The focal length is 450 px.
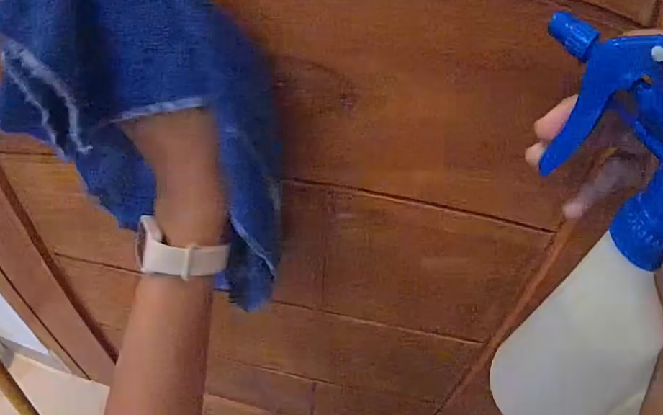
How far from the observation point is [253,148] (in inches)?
9.48

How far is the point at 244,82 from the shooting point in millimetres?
225

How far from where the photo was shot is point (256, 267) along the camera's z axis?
0.928 ft

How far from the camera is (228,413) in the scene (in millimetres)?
624

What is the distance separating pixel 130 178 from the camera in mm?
316

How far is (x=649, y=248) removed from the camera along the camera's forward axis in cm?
15.7

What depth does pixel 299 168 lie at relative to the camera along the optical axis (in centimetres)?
28.9

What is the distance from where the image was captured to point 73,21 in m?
0.191

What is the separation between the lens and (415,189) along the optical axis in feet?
0.939
